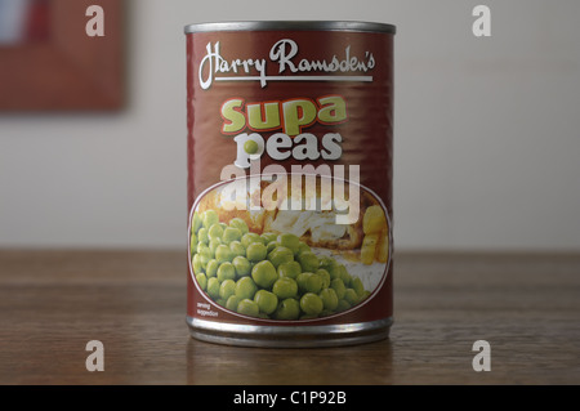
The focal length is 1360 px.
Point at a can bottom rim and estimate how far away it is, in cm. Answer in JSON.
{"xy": [289, 334], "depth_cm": 47.5}
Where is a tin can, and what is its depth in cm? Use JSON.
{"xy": [290, 182], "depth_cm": 47.6}
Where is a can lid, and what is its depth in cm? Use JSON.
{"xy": [290, 26], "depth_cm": 47.1}
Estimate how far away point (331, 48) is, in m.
0.48
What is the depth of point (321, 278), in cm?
47.7
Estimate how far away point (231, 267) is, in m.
0.48
